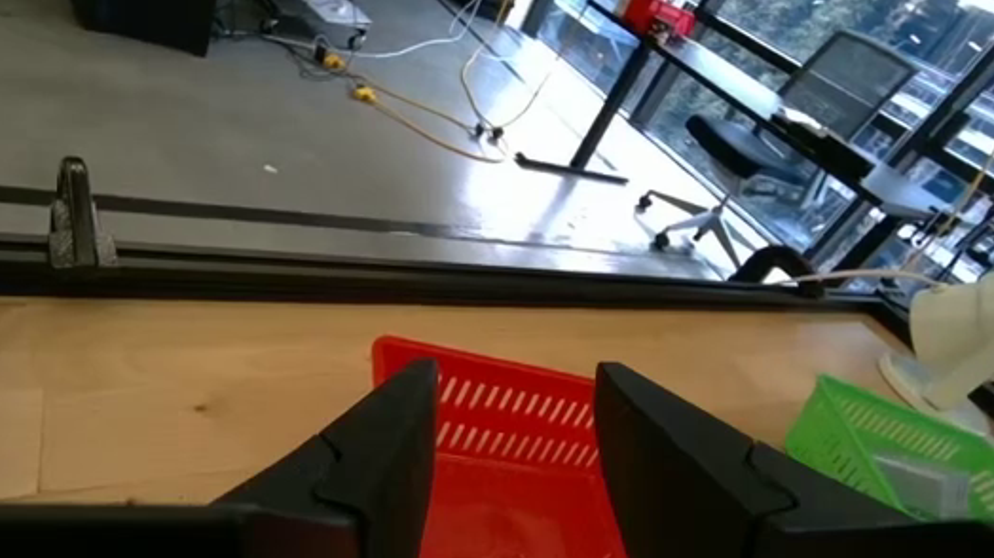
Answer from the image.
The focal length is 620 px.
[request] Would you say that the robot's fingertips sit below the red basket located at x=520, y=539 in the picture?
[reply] no
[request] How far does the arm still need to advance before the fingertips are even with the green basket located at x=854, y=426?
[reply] 26.0 cm
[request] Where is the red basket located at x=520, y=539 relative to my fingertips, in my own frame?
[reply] right: 1.8 cm, down: 14.9 cm, forward: 12.3 cm
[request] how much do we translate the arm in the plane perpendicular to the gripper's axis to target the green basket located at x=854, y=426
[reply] right: 26.0 cm, down: 18.0 cm
